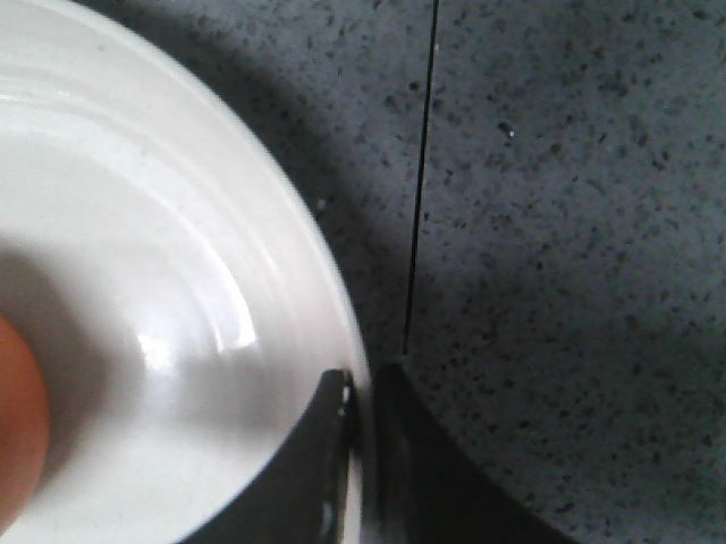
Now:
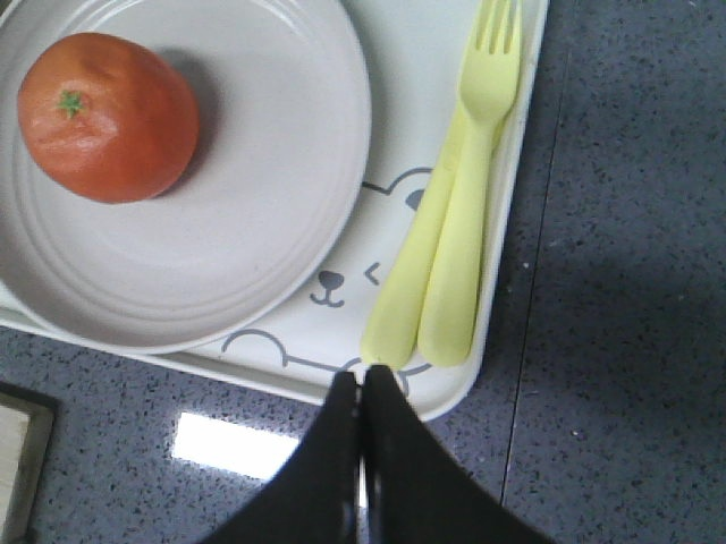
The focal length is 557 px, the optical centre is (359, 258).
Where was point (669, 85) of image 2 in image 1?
out of view
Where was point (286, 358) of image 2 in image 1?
out of view
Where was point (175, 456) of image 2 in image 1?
out of view
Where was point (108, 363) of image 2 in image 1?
out of view
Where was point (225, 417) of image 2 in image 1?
out of view
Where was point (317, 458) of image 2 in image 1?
on the gripper
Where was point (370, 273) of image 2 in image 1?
out of view
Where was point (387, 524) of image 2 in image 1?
on the gripper
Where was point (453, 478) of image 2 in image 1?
on the gripper
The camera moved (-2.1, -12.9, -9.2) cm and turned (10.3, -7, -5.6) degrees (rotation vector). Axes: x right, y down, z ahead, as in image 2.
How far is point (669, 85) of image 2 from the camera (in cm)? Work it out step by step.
Same point in image 1: out of view, so can't triangulate
Estimated depth ≈ 23.9 cm
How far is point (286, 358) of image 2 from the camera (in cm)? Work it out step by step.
Same point in image 1: out of view, so can't triangulate
Estimated depth ≈ 25.1 cm
